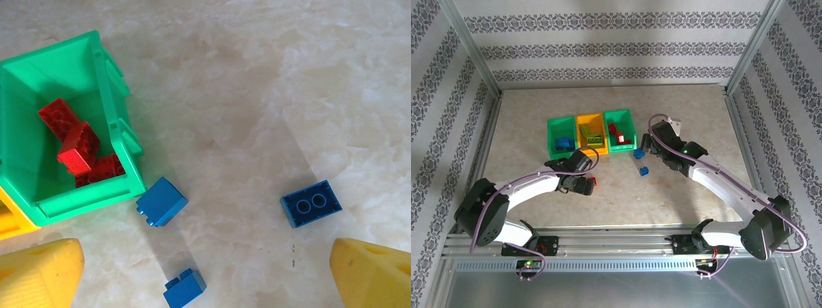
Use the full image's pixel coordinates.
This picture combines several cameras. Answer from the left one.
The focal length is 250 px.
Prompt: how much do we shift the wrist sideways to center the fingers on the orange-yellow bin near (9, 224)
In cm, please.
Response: 20.2 cm to the left

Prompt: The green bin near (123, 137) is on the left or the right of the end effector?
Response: Left

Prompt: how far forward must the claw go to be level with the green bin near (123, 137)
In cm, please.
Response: 15.1 cm

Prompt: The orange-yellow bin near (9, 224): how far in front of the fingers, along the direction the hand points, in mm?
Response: 134 mm

